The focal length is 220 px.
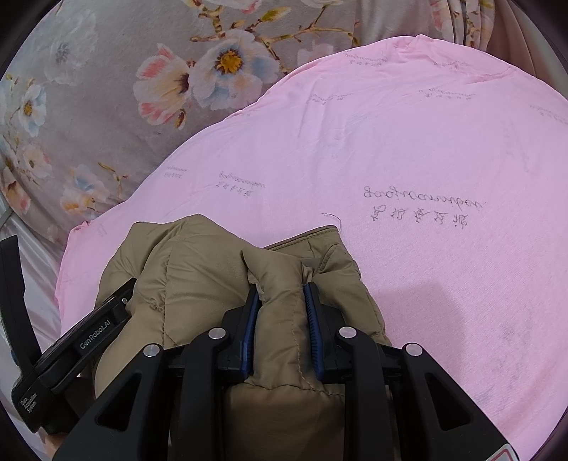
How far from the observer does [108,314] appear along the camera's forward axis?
106 millimetres

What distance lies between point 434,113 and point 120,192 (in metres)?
0.816

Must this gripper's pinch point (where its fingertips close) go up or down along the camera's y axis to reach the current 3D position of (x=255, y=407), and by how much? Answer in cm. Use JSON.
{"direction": "down", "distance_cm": 2.2}

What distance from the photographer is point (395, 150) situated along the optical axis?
0.185 meters

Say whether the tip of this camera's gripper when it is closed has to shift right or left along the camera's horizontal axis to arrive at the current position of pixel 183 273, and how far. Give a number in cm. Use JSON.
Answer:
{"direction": "left", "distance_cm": 5.9}

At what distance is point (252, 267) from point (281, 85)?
50.5cm

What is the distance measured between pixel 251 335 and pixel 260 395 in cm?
2.5

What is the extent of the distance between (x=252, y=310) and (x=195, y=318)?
0.107 ft

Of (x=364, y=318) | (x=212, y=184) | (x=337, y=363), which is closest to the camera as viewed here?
(x=337, y=363)

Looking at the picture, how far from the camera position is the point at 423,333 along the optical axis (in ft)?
0.302

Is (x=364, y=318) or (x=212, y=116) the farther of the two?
(x=212, y=116)

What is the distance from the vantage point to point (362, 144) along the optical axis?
213 mm

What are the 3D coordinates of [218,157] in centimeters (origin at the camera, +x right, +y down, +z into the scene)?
(-11.9, -14.4, 36.3)

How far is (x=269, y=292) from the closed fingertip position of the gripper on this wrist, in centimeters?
2.8

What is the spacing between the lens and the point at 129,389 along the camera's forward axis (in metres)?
0.044

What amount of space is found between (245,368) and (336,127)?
0.921ft

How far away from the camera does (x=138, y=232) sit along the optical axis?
0.163 meters

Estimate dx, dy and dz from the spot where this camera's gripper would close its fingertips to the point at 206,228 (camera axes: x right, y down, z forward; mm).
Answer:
(-54, -42, 12)

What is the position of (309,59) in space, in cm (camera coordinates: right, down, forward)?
(6.0, -44.5, 41.5)

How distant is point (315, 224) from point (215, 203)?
0.162 m

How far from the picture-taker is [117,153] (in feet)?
1.513

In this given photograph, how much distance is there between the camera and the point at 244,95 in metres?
0.471

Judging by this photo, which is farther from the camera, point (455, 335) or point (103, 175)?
point (103, 175)

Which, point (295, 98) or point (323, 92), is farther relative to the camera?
point (295, 98)

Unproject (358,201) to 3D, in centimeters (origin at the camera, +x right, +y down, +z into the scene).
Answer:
(5.9, -2.9, 16.9)

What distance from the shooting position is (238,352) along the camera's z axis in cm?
6.9

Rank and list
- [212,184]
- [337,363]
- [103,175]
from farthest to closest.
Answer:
1. [103,175]
2. [212,184]
3. [337,363]
